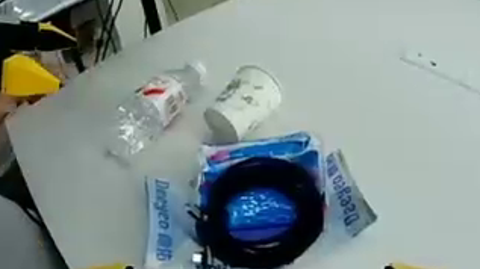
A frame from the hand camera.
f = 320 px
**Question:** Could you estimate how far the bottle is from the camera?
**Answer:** 37.5 centimeters

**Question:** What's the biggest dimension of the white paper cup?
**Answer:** 9.6 centimeters

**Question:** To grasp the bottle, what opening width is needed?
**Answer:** 5.7 centimeters

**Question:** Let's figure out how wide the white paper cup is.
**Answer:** 5.5 centimeters

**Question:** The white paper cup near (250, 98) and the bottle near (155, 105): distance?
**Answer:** 11.7 centimeters

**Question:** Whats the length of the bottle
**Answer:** 16.9 centimeters

